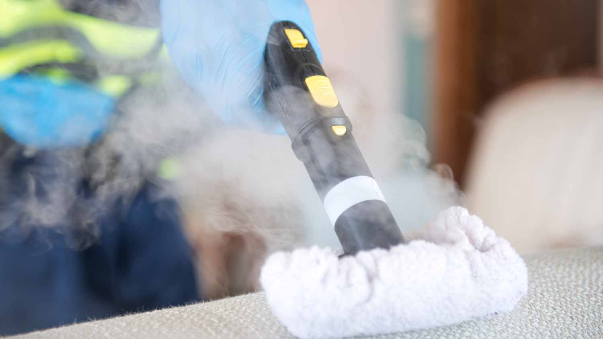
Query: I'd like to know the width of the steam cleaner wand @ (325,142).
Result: 5.0 cm.
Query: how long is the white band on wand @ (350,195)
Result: 4.6 cm.
